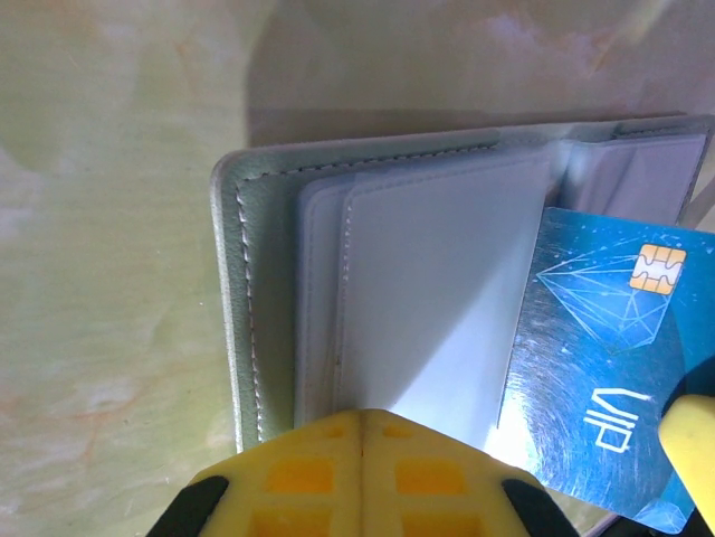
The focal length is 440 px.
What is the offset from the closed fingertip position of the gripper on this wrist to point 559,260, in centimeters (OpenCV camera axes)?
(4.9, -3.2, 1.3)

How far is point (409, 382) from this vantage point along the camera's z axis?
9.7 centimetres

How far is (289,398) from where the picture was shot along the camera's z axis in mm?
83

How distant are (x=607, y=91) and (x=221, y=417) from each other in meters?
0.118

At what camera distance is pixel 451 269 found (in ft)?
0.297

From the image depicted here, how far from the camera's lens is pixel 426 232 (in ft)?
0.267

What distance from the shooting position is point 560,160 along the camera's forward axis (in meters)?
0.103

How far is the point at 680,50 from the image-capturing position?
0.121 meters

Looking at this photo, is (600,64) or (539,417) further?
(539,417)

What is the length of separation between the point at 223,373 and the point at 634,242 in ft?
0.305

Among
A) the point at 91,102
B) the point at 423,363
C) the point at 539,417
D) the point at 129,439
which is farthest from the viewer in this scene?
the point at 539,417

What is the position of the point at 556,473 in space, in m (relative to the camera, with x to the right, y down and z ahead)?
(0.058, 0.060, 0.127)

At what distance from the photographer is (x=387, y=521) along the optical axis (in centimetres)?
5.4

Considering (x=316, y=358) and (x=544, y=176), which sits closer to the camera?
(x=316, y=358)

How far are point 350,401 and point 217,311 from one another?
1.27 inches

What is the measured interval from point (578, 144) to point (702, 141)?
0.065 m

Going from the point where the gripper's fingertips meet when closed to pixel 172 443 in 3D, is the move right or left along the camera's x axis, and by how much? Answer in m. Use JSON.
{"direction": "left", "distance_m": 0.035}

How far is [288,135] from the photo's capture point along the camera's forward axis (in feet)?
0.226

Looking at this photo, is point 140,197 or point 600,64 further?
point 600,64

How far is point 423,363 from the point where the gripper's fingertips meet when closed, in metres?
0.016

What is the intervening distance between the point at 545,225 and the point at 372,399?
5.8 cm

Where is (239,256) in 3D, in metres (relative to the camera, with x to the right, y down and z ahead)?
(-0.018, -0.002, 0.068)

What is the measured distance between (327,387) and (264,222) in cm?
3.4

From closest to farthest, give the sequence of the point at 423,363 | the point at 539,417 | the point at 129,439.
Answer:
1. the point at 129,439
2. the point at 423,363
3. the point at 539,417

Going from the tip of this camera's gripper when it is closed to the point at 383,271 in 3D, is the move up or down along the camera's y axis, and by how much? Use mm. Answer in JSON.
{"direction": "up", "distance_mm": 29}

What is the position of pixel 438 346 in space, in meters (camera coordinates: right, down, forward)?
(0.018, 0.017, 0.098)

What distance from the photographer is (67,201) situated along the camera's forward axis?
56 millimetres
